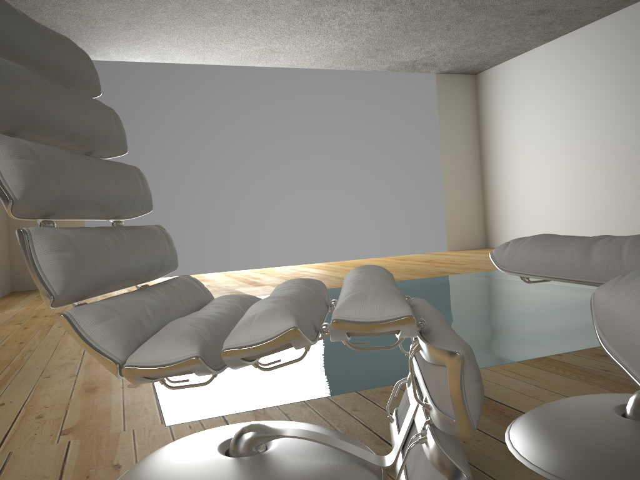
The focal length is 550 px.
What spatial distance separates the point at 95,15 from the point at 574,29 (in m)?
4.94

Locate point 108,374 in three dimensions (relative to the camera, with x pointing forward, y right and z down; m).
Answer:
(2.00, -0.76, 0.55)

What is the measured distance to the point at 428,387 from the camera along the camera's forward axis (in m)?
0.93

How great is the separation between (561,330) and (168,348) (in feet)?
6.12

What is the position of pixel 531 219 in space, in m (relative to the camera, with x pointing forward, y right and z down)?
(6.97, 2.66, -0.05)

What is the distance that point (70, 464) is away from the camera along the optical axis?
48.3 inches

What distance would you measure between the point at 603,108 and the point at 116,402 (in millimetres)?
5807

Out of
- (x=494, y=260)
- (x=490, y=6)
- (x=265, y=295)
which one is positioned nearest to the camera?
(x=494, y=260)

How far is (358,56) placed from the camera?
6591mm

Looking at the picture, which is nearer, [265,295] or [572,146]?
[265,295]

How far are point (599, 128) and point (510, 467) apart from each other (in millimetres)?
5711

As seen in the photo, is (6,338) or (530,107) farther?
(530,107)

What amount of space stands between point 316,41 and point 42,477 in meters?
5.42

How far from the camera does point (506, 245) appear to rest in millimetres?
1310

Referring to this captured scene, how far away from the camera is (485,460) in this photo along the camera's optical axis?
1.11 m

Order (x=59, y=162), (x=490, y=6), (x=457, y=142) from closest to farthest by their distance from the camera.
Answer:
1. (x=59, y=162)
2. (x=490, y=6)
3. (x=457, y=142)

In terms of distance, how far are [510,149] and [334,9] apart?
3357 millimetres

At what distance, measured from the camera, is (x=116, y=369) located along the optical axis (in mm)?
825

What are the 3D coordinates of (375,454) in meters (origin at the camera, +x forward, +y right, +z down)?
(1.10, 0.11, 0.46)

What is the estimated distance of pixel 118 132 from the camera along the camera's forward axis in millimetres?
1309

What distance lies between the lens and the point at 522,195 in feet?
23.3

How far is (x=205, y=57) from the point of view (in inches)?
246
